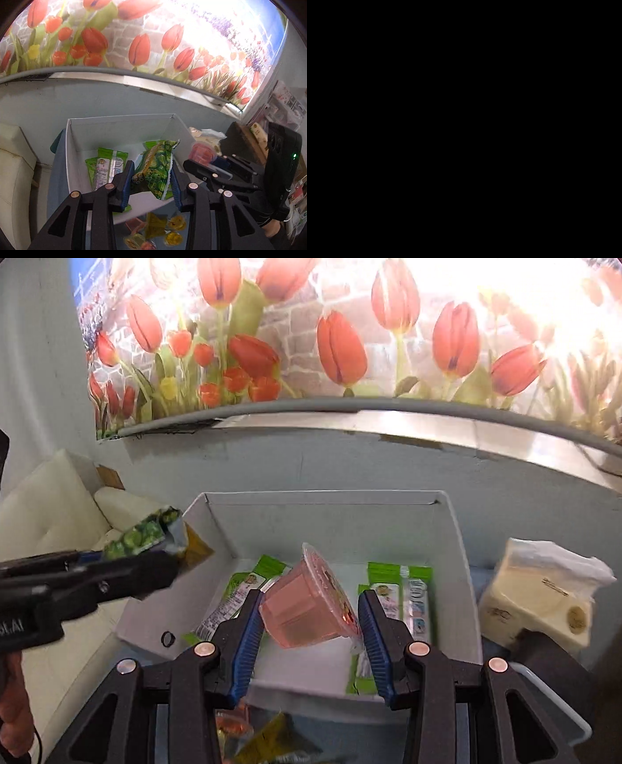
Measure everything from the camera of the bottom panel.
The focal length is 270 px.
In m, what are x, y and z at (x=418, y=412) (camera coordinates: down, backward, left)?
(-0.128, -0.314, -0.138)

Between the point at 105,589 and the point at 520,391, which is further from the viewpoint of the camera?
the point at 520,391

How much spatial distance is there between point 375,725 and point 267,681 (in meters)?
0.12

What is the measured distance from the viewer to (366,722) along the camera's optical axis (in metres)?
0.19

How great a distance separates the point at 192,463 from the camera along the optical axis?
1.983 feet

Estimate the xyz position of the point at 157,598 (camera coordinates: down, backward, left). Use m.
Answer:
(0.087, -0.236, 0.157)

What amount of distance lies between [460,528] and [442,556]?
0.16 m

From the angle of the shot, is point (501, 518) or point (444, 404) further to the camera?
point (501, 518)

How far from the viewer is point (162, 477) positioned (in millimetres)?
716

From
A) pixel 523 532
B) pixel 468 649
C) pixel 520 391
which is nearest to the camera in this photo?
pixel 468 649

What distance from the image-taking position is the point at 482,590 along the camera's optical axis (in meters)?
0.29

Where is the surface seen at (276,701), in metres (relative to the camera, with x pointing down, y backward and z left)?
(0.143, -0.167, 0.026)

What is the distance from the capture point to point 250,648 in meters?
0.09

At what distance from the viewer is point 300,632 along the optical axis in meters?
0.10

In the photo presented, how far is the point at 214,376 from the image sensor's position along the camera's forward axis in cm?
38.4

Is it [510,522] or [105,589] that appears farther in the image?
[510,522]

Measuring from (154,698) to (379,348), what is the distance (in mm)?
364

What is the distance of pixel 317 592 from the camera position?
0.304 feet

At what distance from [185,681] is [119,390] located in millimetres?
681

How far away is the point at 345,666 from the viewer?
24.2 cm

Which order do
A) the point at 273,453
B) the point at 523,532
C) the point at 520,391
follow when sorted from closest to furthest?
the point at 520,391 < the point at 523,532 < the point at 273,453

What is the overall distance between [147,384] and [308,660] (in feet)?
1.86

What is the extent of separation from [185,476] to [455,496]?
2.021 ft
